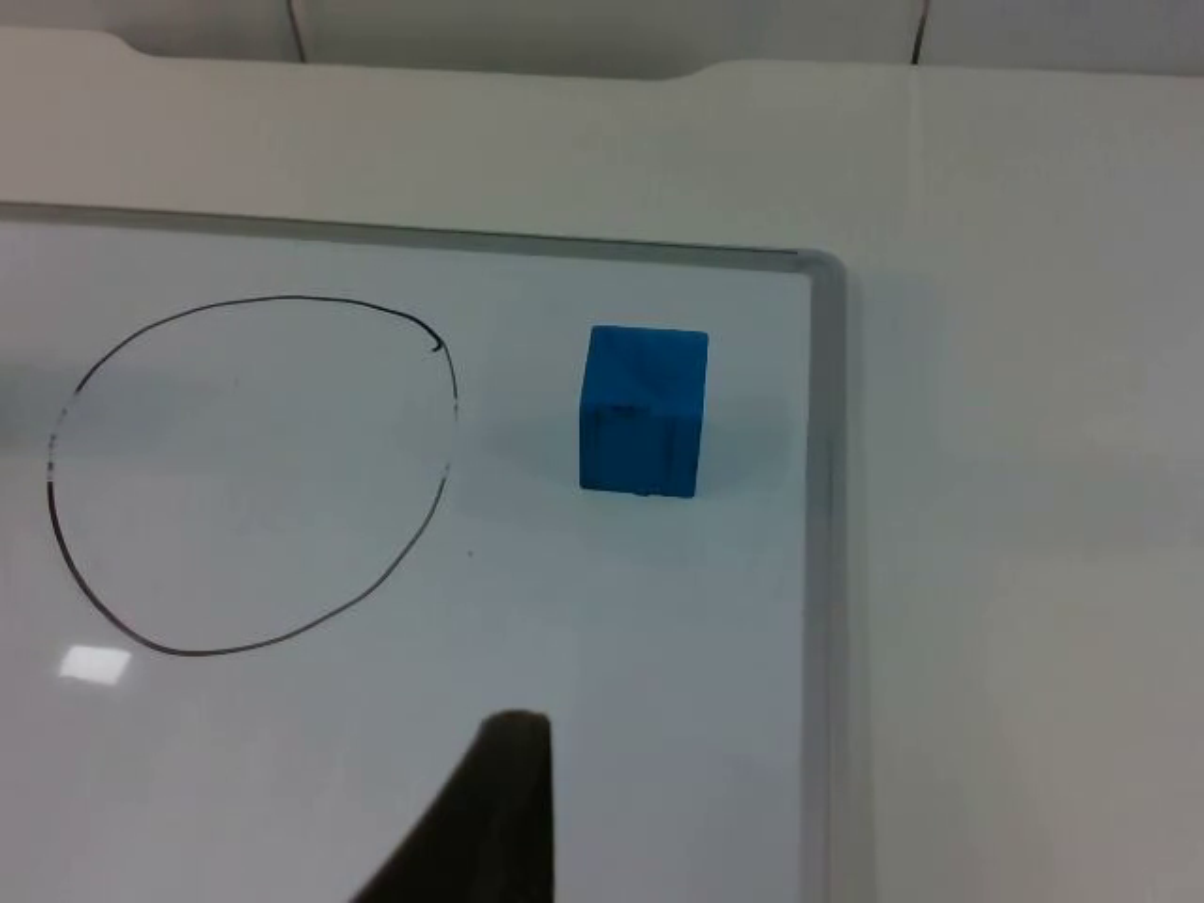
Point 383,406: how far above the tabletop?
0 mm.
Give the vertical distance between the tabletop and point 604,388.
54 mm.
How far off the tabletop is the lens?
370 mm.
